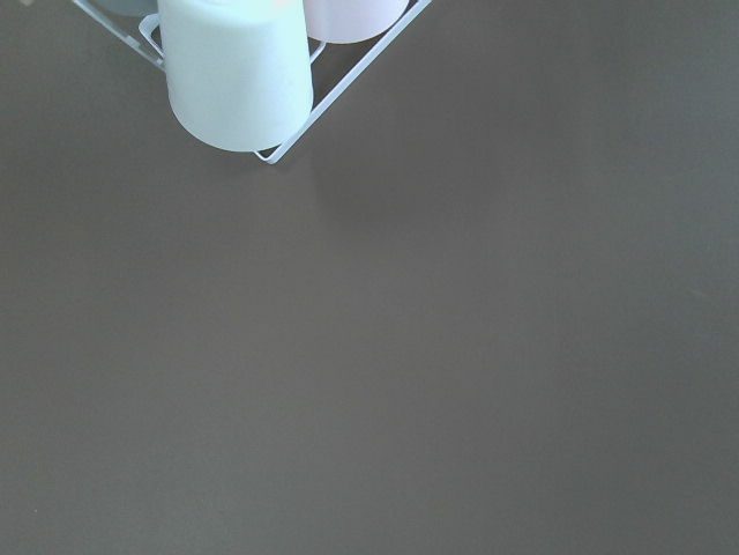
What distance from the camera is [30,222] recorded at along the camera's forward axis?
15.22 inches

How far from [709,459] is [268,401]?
11.55 inches

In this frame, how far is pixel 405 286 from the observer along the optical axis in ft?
1.19

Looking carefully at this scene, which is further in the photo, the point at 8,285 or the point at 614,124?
the point at 8,285

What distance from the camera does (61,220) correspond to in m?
0.38

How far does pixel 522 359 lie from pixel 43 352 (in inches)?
13.36

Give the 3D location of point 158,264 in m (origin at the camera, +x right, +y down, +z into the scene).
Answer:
(-0.148, -0.012, 0.378)

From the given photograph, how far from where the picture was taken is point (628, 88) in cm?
34.4

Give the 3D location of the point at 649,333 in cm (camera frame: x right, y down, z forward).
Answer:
(18.1, 3.4, 34.8)

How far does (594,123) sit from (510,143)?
0.05m

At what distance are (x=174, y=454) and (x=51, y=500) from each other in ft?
0.34

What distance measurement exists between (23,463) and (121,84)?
0.929 ft

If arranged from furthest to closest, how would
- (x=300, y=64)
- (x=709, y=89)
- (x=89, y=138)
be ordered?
1. (x=89, y=138)
2. (x=709, y=89)
3. (x=300, y=64)

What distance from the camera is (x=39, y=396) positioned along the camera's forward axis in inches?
15.34

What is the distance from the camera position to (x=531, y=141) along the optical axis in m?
0.35

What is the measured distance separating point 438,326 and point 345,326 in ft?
0.20

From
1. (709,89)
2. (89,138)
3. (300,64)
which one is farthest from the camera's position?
(89,138)

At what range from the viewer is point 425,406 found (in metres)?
0.36

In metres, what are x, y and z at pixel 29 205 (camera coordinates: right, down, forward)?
(-0.246, -0.054, 0.386)

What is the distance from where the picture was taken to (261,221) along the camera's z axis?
0.37 metres

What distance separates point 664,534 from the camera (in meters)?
0.35

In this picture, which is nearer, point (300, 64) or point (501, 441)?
point (300, 64)

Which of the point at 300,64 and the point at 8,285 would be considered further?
the point at 8,285
